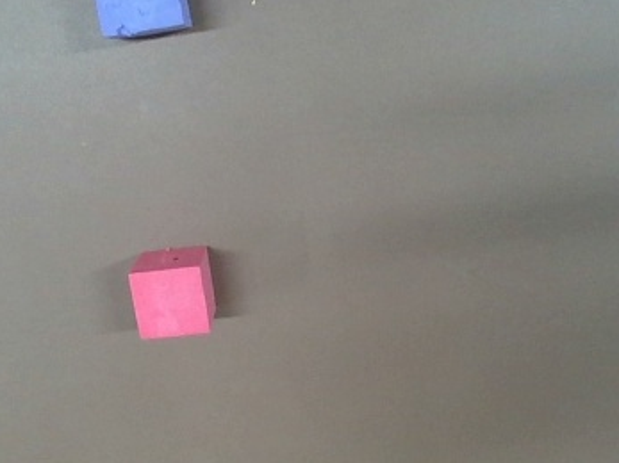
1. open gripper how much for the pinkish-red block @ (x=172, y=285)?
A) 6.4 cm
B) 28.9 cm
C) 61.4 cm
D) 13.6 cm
A) 6.4 cm
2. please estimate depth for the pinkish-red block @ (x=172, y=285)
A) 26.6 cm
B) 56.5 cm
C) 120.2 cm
B) 56.5 cm
